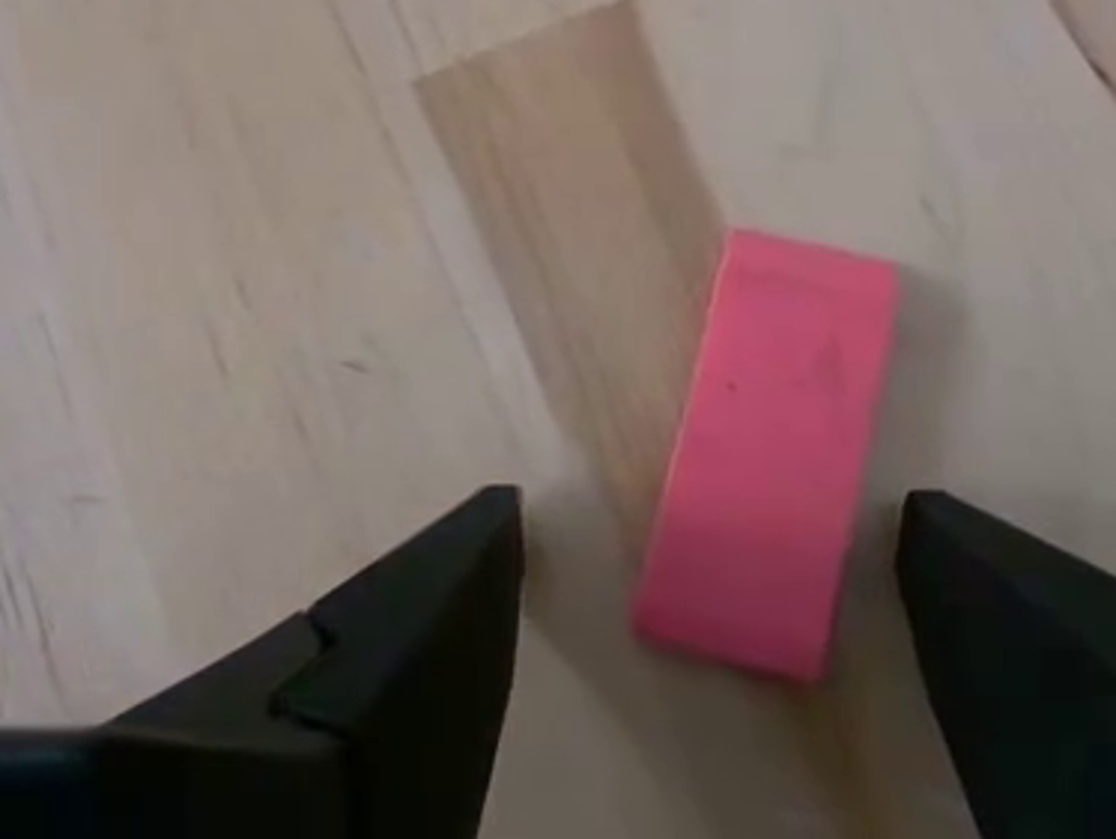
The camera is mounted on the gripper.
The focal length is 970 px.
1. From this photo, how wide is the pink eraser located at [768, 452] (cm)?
2.1 cm
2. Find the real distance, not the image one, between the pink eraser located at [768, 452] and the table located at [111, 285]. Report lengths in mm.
79 mm
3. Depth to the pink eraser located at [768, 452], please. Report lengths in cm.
10.5 cm
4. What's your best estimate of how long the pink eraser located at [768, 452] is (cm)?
4.8 cm
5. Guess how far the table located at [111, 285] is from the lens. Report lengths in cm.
11.4 cm
